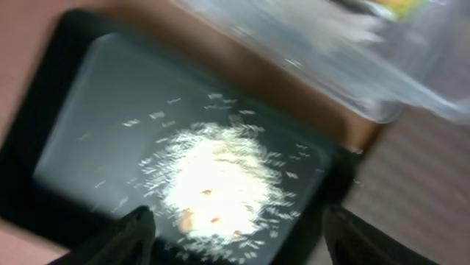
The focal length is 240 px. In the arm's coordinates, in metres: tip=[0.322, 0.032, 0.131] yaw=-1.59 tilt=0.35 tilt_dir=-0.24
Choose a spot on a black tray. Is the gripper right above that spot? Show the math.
Black tray: pixel (66, 110)
Spot straight below the gripper: (224, 152)
Offset right in the image ~ -0.146 m
Offset up in the image ~ 0.039 m
Image right, in the arm's axes = (cos(yaw), sin(yaw)) = (cos(-1.59), sin(-1.59)) = (-0.019, -1.000)
Image up, in the arm's axes = (-sin(yaw), cos(yaw)) = (1.000, -0.019)
Move = offset right * image right + offset up * image up = -0.146 * (-0.019, -1.000) + 0.039 * (1.000, -0.019) = (0.042, 0.145) m
Target = tip + move = (0.322, 0.032) + (0.042, 0.145) = (0.364, 0.177) m
Distance to move = sqrt(0.042**2 + 0.145**2) = 0.151 m
Lined up (within 0.02 m)? 0.151 >= 0.02, so no
